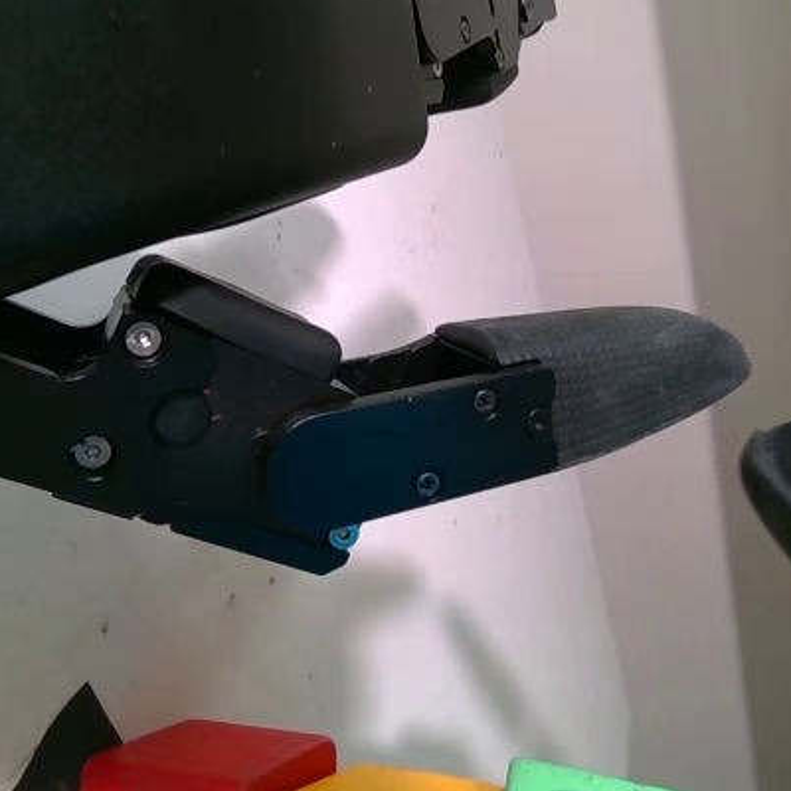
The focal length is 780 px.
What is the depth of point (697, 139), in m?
0.498
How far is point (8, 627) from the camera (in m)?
0.179
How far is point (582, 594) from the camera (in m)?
0.624
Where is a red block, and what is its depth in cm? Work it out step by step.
Pixel: (196, 762)
Endpoints: (87, 763), (335, 763)
Span in the image = 335 − 87 = 248 px
Physical span ≈ 6.4 cm
Depth = focal length × physical span ÷ span in the image = 780 × 6.4 ÷ 248 = 20.1 cm
